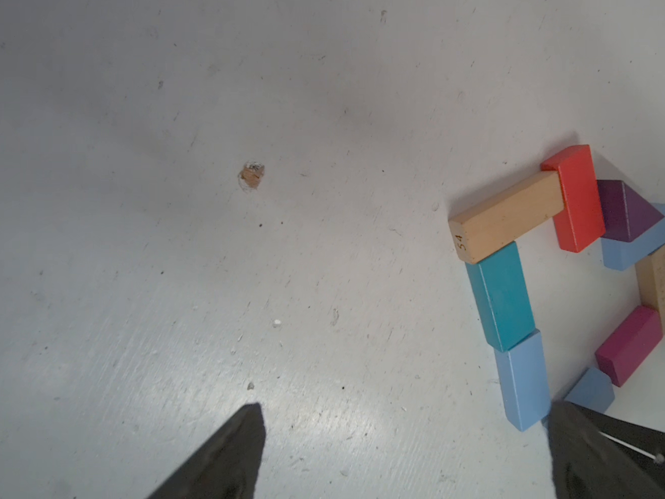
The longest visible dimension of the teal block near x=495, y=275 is 6.0 centimetres.
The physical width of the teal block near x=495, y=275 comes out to 3.3 centimetres.
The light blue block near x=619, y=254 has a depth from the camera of 25.3 centimetres.
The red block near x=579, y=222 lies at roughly 22.8 centimetres from the camera.
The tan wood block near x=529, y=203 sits 20.8 centimetres from the camera.
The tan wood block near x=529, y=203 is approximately 2.8 centimetres in width.
